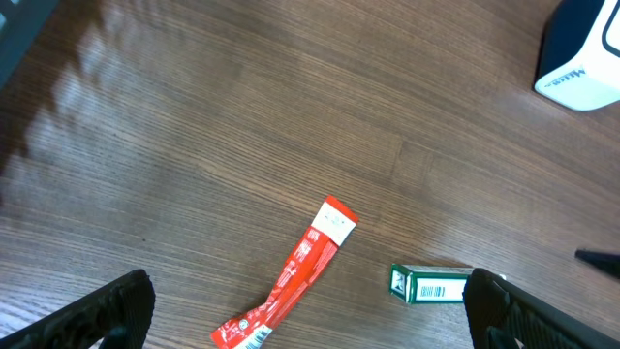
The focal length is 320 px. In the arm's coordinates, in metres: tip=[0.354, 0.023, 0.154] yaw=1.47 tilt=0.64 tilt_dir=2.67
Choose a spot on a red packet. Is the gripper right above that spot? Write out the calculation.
Red packet: pixel (242, 333)
Going straight down, the gripper lands at: (255, 243)
Error right in the image ≈ -0.008 m
Error up in the image ≈ -0.066 m
Image right, in the arm's axes = (cos(yaw), sin(yaw)) = (cos(1.47), sin(1.47)) = (0.101, 0.995)
Image up, in the arm's axes = (-sin(yaw), cos(yaw)) = (-0.995, 0.101)
Move = error right × image right + error up × image up = -0.008 × (0.101, 0.995) + (-0.066) × (-0.995, 0.101) = (0.065, -0.015) m
Goal = tip + move = (0.354, 0.023) + (0.065, -0.015) = (0.419, 0.008) m
Distance to move = √(0.065² + (-0.015)²) = 0.067 m
Lined up (within 0.02 m)? 0.067 ≥ 0.02, so no
